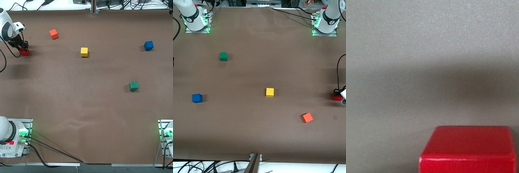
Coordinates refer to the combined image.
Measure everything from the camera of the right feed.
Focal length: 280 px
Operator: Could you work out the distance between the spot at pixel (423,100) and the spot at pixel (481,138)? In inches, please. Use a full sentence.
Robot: The spot at pixel (423,100) and the spot at pixel (481,138) sit about 2 inches from each other.
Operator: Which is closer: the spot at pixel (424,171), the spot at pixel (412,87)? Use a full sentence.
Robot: Of the spot at pixel (412,87) and the spot at pixel (424,171), the one nearer the lens is the spot at pixel (424,171).
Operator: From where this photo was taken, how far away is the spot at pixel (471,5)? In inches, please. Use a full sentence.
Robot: The spot at pixel (471,5) has a depth from the camera of 6 inches.
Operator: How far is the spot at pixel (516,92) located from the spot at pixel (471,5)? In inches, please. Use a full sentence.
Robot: The direct distance between the spot at pixel (516,92) and the spot at pixel (471,5) works out to 2 inches.
